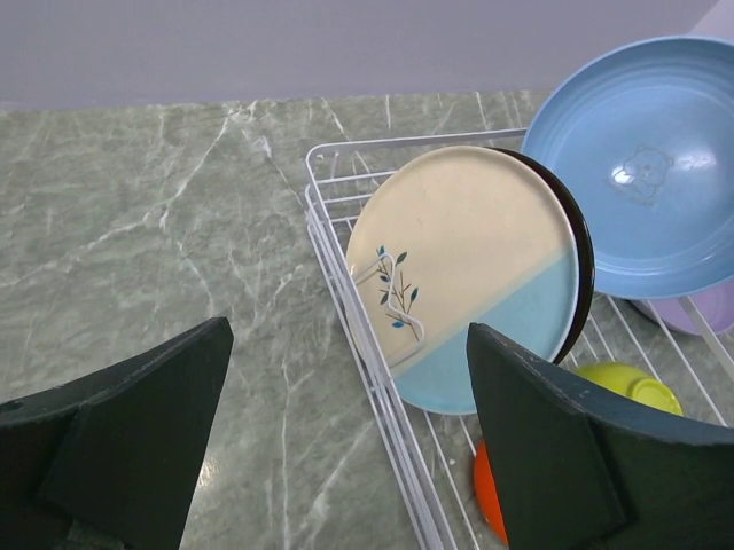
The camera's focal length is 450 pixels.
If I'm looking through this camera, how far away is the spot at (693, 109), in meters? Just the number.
0.346

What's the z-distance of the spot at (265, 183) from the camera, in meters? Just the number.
0.481

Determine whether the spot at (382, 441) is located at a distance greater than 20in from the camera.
nope

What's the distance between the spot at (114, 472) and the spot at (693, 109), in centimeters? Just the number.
43.5

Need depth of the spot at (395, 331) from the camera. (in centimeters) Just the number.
38.1

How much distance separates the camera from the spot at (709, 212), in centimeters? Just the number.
34.8

